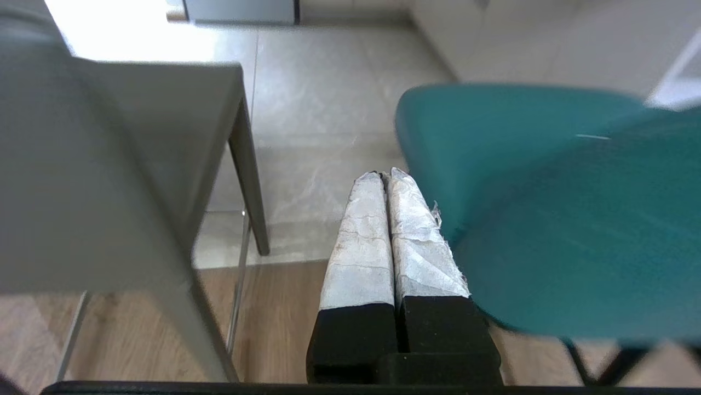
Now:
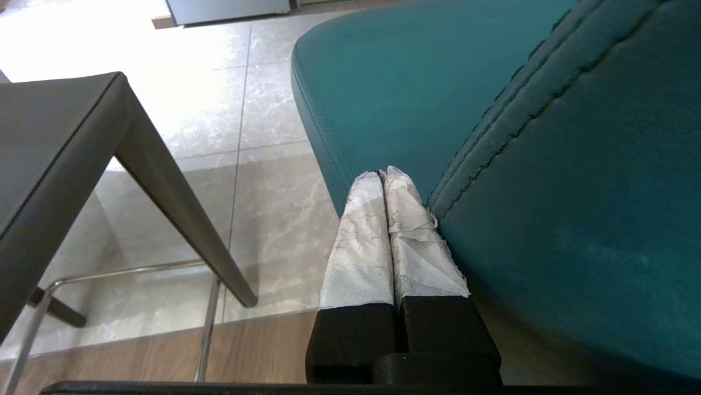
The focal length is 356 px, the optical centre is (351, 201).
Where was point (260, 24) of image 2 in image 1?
[266, 31]
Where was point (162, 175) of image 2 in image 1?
[243, 133]
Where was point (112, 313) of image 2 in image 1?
hidden
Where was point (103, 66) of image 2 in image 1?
[121, 51]
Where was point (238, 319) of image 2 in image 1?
[254, 263]
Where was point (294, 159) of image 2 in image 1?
[298, 149]
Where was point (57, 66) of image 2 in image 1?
[76, 46]
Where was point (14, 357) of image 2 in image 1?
hidden
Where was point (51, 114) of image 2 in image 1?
[200, 84]
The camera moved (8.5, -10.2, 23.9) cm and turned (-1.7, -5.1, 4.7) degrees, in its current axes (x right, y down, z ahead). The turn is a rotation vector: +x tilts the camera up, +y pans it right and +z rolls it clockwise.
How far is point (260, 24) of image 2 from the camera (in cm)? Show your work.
In image 1: (266, 31)
Lens distortion: small
Corrected for the turn = (266, 31) rotated by (1.7, 5.1, -4.7) degrees = (284, 27)
Parallax in x = 284 - 260 = 24 px
Pixels from centre = 284 - 351 = -67 px
Depth = (focal length * move right - pixels from centre * move ahead) / parallax = (356 * 8.5 - (-67) * 23.9) / 24 = (3026 - (-1601.3)) / 24 = 4627.3 / 24 = 192.8 cm
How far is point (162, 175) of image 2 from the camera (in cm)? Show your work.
In image 1: (243, 133)
Lens distortion: small
Corrected for the turn = (243, 133) rotated by (1.7, 5.1, -4.7) degrees = (271, 131)
Parallax in x = 271 - 162 = 109 px
Pixels from centre = 271 - 351 = -80 px
Depth = (focal length * move right - pixels from centre * move ahead) / parallax = (356 * 8.5 - (-80) * 23.9) / 109 = (3026 - (-1912)) / 109 = 4938 / 109 = 45.3 cm
